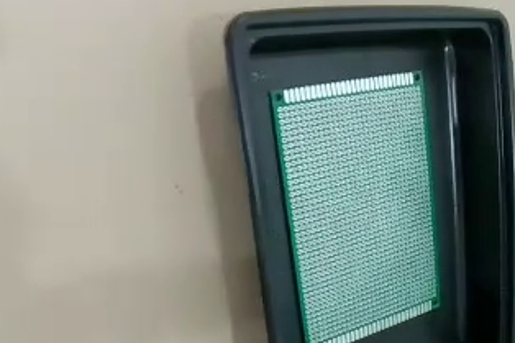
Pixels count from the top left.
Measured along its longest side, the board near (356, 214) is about 11.4 centimetres.
